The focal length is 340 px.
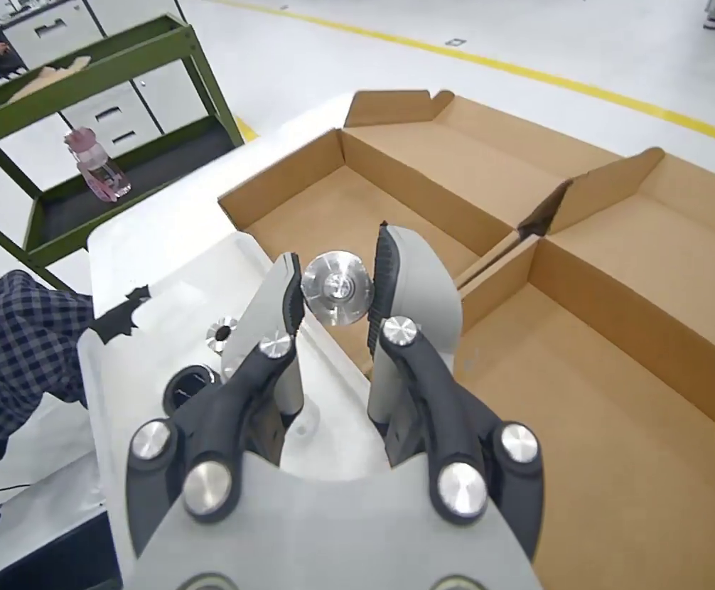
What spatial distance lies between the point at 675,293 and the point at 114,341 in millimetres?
518

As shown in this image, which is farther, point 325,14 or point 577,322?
point 325,14

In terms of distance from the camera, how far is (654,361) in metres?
0.282

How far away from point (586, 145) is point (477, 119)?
172mm

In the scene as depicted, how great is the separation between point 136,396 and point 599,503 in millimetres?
447

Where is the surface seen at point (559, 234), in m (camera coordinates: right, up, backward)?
(0.187, 0.055, -0.311)

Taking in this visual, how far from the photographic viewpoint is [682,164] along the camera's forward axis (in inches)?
14.33

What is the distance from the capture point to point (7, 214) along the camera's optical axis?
6.082ft

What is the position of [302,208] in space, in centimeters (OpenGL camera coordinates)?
(-8.7, 12.9, -49.5)

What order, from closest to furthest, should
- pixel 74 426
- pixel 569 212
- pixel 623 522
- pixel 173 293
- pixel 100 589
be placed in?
pixel 623 522, pixel 569 212, pixel 173 293, pixel 100 589, pixel 74 426

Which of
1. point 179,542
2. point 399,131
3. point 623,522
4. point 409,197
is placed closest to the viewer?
point 179,542

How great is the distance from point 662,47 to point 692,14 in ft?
1.747

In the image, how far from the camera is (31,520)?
0.553 m

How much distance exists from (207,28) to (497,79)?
11.390 feet

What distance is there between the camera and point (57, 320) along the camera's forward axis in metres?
0.519

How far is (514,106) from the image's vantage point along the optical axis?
1.489 metres

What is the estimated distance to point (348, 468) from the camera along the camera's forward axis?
309 mm

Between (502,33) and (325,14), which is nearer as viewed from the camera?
(502,33)

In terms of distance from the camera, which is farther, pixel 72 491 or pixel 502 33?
pixel 502 33

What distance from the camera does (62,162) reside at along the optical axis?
2.071 m

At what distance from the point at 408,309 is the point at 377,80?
220.6 centimetres

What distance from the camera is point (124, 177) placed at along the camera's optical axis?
95.9 cm

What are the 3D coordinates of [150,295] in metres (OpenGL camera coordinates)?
(-0.213, -0.001, -0.339)
